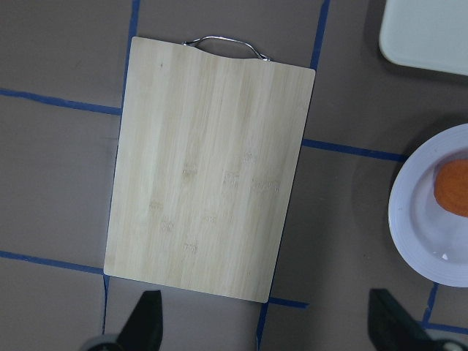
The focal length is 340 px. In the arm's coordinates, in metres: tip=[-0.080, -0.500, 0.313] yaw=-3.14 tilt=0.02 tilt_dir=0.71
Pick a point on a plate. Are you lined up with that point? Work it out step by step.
Plate: pixel (429, 235)
Where the gripper would land: (250, 190)
Gap right in the image: about 0.248 m
Gap up in the image: about -0.069 m
Image right, in the arm's axes = (cos(yaw), sin(yaw)) = (cos(-3.14), sin(-3.14)) = (-1.000, -0.002)
Image up, in the arm's axes = (-sin(yaw), cos(yaw)) = (0.002, -1.000)
Move = gap right * image right + gap up * image up = 0.248 * (-1.000, -0.002) + (-0.069) * (0.002, -1.000) = (-0.248, 0.069) m
Goal = tip + move = (-0.080, -0.500) + (-0.248, 0.069) = (-0.328, -0.431) m
Distance to move = sqrt((-0.248)^2 + 0.069^2) = 0.257 m
Lined up (within 0.02 m)? 0.257 >= 0.02, so no
